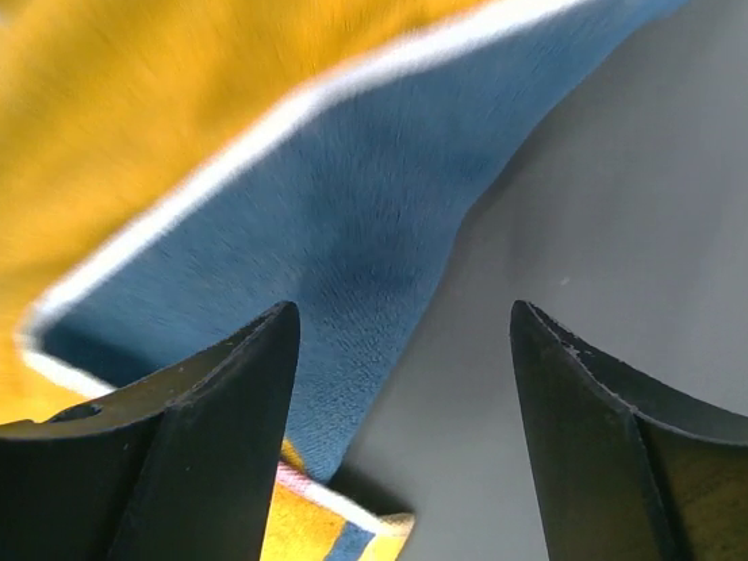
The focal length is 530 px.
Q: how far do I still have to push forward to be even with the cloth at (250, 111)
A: 50 mm
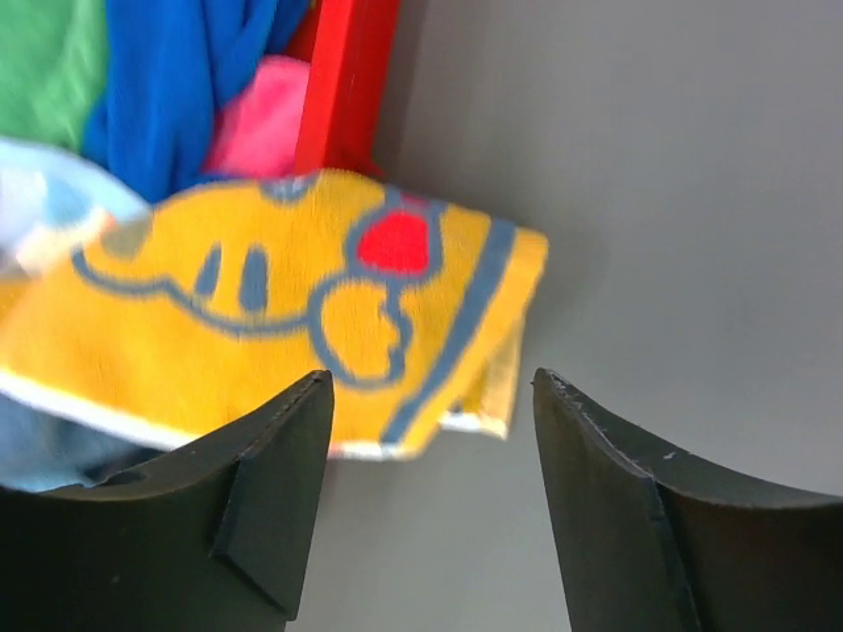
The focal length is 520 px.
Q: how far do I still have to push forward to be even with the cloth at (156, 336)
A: 40 mm
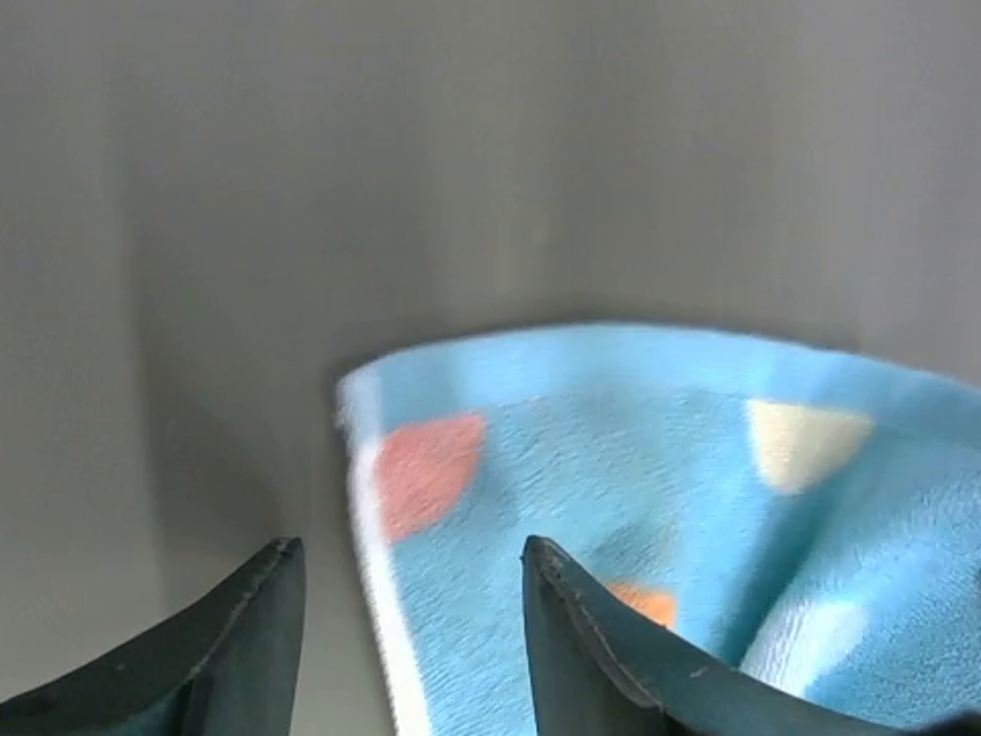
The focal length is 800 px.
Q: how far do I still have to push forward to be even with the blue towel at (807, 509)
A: 35 mm
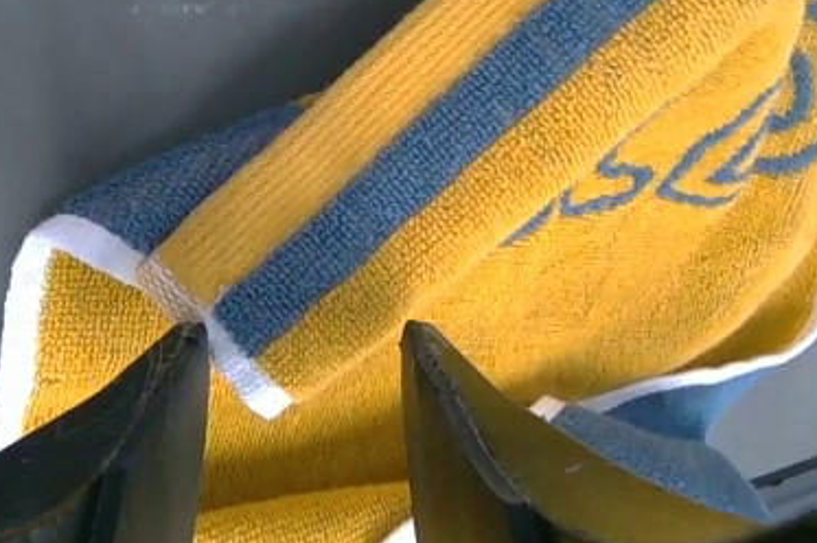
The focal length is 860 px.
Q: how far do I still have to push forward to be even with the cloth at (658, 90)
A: 35 mm
